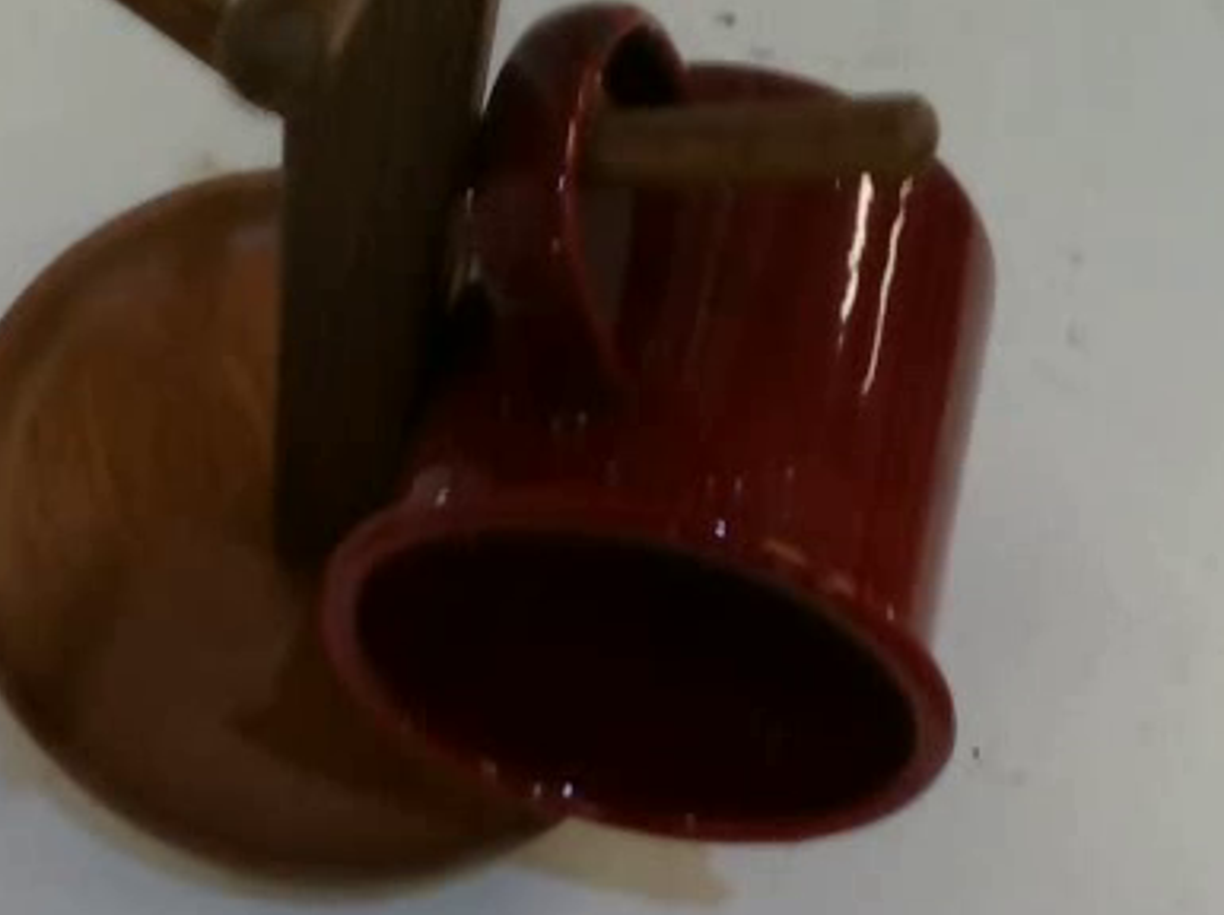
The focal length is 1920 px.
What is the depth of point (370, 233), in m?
0.257
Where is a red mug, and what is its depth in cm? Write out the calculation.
Pixel: (678, 525)
Edge pixels: (456, 362), (949, 532)
Span in pixels = sqrt((949 - 456)^2 + (532 - 362)^2) = 521 px
Real span: about 7.6 cm
Distance = focal length * real span / span in pixels = 1920 * 7.6 / 521 = 28.0 cm
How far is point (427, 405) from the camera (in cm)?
29.4
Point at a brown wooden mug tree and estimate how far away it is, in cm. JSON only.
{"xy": [189, 592], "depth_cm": 36.6}
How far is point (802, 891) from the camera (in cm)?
38.2
